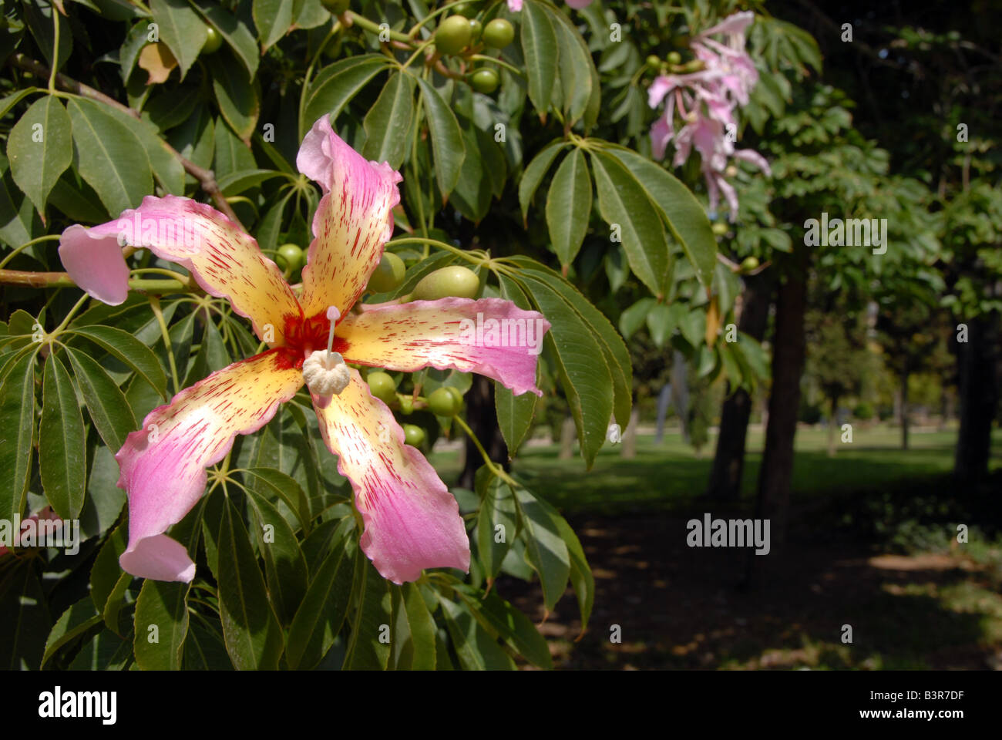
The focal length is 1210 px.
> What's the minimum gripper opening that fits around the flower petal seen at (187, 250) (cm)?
3.2
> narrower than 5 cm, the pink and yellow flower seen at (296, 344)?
no
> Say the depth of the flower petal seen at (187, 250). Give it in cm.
31.2
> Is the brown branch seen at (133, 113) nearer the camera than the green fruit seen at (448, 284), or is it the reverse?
green fruit
